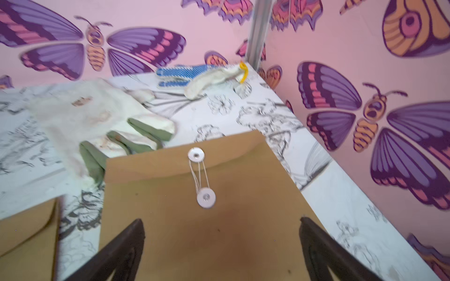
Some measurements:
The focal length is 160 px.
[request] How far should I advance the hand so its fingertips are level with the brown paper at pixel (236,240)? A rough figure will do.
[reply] About 49 millimeters.
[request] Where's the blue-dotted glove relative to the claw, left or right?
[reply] Left.
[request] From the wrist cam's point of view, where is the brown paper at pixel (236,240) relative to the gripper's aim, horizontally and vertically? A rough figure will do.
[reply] Translate 16 millimeters to the right and 90 millimeters down.
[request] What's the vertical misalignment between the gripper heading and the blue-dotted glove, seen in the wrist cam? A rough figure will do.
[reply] Offset is 41 millimeters up.
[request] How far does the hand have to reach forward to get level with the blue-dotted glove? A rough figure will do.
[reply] 331 millimeters forward.
